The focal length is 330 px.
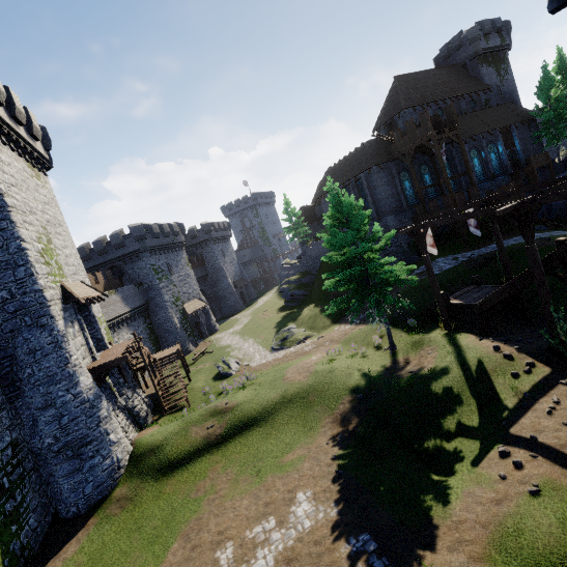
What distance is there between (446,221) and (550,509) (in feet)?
39.5

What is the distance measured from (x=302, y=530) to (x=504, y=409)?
27.4 ft

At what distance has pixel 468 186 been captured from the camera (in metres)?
39.0

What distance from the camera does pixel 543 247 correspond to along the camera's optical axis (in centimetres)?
2734

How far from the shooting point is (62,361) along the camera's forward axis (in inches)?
666

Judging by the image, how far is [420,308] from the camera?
78.9 ft

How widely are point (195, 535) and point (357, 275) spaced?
13547 mm

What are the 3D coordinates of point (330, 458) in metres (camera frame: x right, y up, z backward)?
(1.97, -7.22, -14.15)

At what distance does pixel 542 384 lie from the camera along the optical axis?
1262 centimetres

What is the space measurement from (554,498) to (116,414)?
21446 mm

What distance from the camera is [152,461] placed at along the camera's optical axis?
1787 cm

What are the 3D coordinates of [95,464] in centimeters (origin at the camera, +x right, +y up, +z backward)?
(-900, -867, -1683)

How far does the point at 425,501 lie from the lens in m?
10.4

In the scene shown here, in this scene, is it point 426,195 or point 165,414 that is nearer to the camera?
point 165,414

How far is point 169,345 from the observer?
4150 centimetres

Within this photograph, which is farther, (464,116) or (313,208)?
(313,208)

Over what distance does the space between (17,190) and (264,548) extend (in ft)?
67.3

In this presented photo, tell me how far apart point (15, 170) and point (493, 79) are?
55916 millimetres

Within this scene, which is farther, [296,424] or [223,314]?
[223,314]

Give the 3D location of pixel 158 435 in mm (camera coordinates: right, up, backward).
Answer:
(-6986, -8468, -19364)

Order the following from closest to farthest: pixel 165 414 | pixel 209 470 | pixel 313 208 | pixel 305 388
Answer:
pixel 209 470, pixel 305 388, pixel 165 414, pixel 313 208

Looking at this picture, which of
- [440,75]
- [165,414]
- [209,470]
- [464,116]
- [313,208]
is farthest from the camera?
[313,208]

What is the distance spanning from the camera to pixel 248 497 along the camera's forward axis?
13929mm
